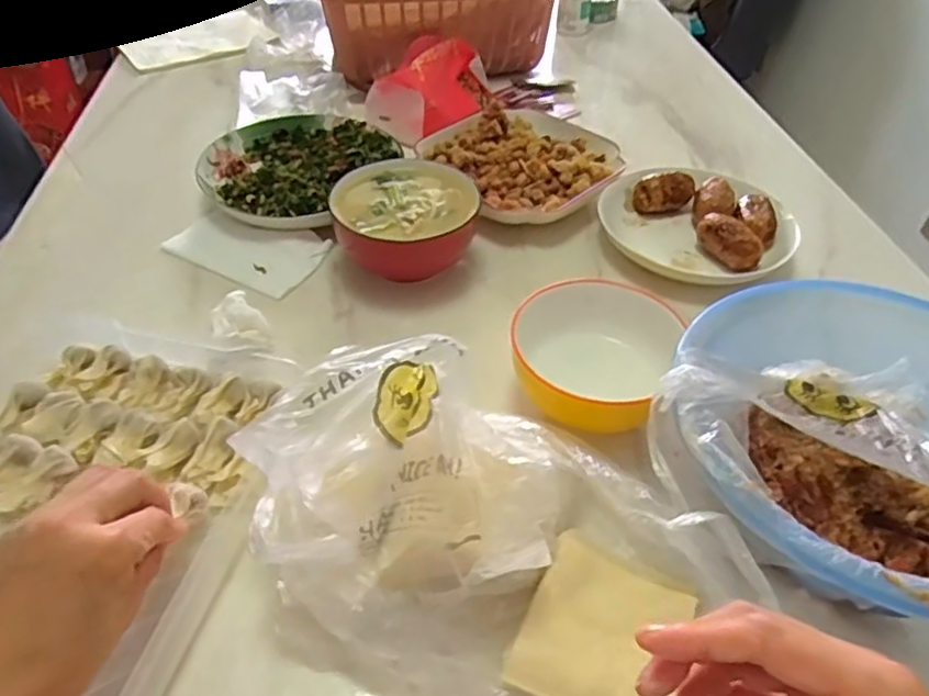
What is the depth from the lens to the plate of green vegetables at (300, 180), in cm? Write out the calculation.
Edge pixels: (199, 157), (404, 156)
Physical size parallel to the image plane ≈ 21.1 cm
Apparent size = √((404 - 199)² + (157 - 156)²) = 205 px
Focal length ≈ 680 px
Distance from the camera = focal length × physical size / apparent size = 680 × 21.1 / 205 = 70.0 cm
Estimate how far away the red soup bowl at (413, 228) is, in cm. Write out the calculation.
Edge pixels: (328, 205), (481, 205)
Physical size parallel to the image plane ≈ 13.8 cm
Apparent size = 481 - 328 = 153 px
Distance from the camera = focal length × physical size / apparent size = 680 × 13.8 / 153 = 61.3 cm
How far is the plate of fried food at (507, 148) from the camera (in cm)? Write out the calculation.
Edge pixels: (481, 90), (596, 195)
Physical size parallel to the image plane ≈ 16.6 cm
Apparent size = √((596 - 481)² + (195 - 90)²) = 156 px
Distance from the camera = focal length × physical size / apparent size = 680 × 16.6 / 156 = 72.4 cm
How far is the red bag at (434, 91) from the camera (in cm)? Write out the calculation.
Edge pixels: (388, 133), (473, 49)
Physical size parallel to the image plane ≈ 14.0 cm
Apparent size = √((473 - 388)² + (133 - 49)²) = 120 px
Distance from the camera = focal length × physical size / apparent size = 680 × 14.0 / 120 = 79.3 cm
